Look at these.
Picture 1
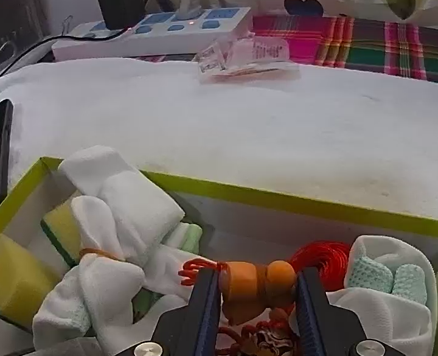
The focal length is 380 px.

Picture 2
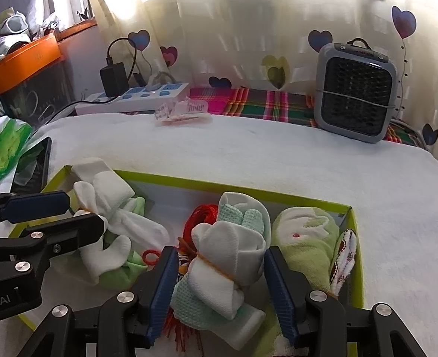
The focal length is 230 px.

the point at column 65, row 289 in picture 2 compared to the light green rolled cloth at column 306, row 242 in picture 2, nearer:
light green rolled cloth at column 306, row 242 in picture 2
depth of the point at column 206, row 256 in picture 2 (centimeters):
12
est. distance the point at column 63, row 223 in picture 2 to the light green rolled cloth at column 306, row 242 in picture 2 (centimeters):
13
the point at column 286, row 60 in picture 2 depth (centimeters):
37
